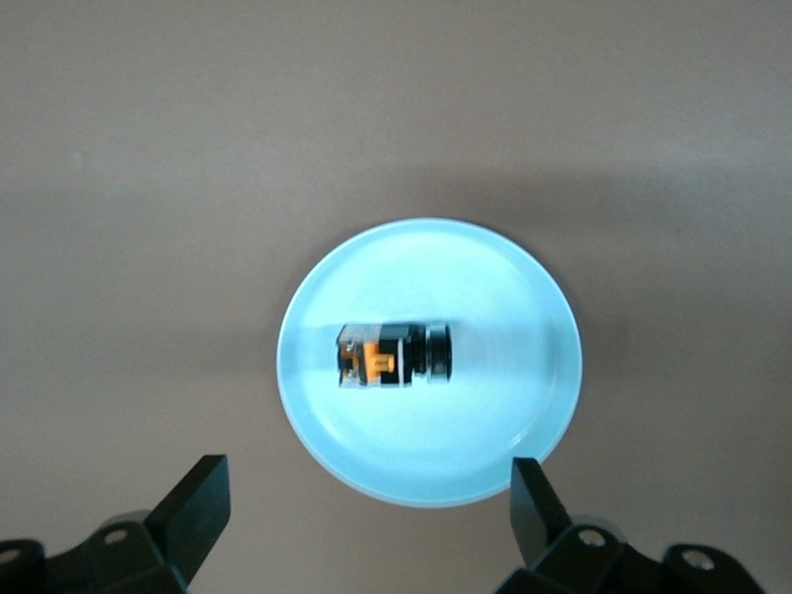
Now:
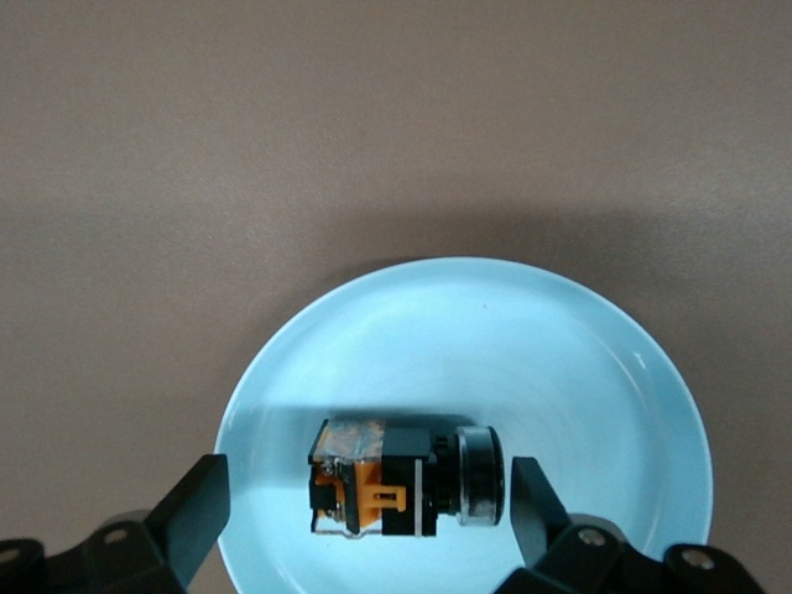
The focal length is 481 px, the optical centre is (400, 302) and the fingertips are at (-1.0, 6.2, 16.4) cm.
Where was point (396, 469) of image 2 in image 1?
[387, 347]
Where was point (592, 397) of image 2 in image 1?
[512, 307]
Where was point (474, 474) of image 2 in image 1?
[434, 350]
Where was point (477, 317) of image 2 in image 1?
[439, 256]
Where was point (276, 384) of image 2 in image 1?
[314, 302]
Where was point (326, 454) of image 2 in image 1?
[346, 340]
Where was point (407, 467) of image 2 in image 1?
[394, 345]
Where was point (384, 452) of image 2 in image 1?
[380, 337]
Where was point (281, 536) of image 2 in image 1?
[320, 397]
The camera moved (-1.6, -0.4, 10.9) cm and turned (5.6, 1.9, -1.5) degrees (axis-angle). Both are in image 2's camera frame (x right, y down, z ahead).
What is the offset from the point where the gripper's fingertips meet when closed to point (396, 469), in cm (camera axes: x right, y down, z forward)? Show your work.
Match in image 1: (387, 347)
Lens distortion: small
Corrected for the turn = (387, 347) rotated by (-5.6, -1.9, 1.5) degrees = (369, 395)
Shift in y = 395 - 469 = -74 px
Pixels from centre = 395 - 302 = 93 px
Depth = (focal length × move down - pixels from centre × move ahead) / shift = (481 × (-0.4) - 93 × 10.9) / (-74) = (-192.4 - 1013.7) / (-74) = -1206.1 / (-74) = 16.3 cm
Right of the camera = (x - centre x) × depth / focal length = (396 - 400) × 16.3 / 481 = -0.1 cm
Down from the camera = (y - centre y) × depth / focal length = (469 - 302) × 16.3 / 481 = 5.7 cm
Offset = (right, down, depth) - fingertips = (-0.1, 5.7, 16.3) - (-1.0, 6.2, 16.4) = (0.9, -0.5, -0.1) cm
Between the fingers? yes
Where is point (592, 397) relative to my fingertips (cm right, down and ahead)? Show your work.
Match in image 1: (512, 307)
Lens distortion: small
Corrected for the turn = (512, 307) rotated by (-5.6, -1.9, 1.5) degrees = (495, 357)
Shift in x = 495 - 592 = -97 px
Pixels from centre = 495 - 400 = 95 px
Depth = (focal length × move right - pixels from centre × move ahead) / shift = (481 × (-1.6) - 95 × 10.9) / (-97) = (-769.6 - 1035.5) / (-97) = -1805.1 / (-97) = 18.6 cm
Right of the camera = (x - centre x) × depth / focal length = (592 - 400) × 18.6 / 481 = 7.4 cm
Down from the camera = (y - centre y) × depth / focal length = (397 - 302) × 18.6 / 481 = 3.7 cm
Offset = (right, down, depth) - fingertips = (7.4, 3.7, 18.6) - (-1.0, 6.2, 16.4) = (8.4, -2.5, 2.2) cm
Between the fingers? no
